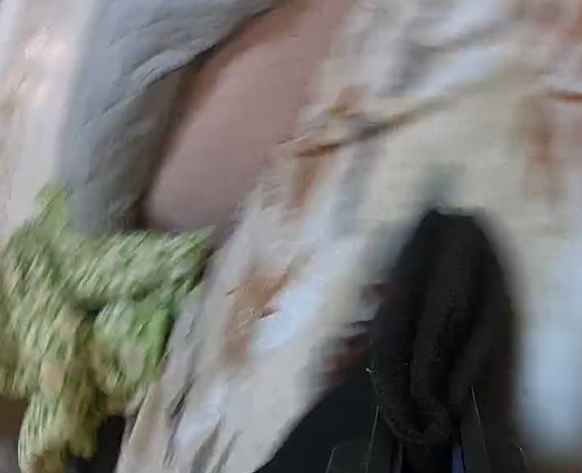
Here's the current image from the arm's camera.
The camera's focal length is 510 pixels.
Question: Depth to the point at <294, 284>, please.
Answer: That's 14.5 inches.

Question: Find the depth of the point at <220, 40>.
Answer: Somewhere near 25.7 inches.

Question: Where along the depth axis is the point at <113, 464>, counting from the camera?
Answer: Its depth is about 34.2 inches.

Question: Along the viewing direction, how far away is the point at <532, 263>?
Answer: 5.8 inches from the camera.

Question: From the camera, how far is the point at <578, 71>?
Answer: Its depth is about 5.4 inches.

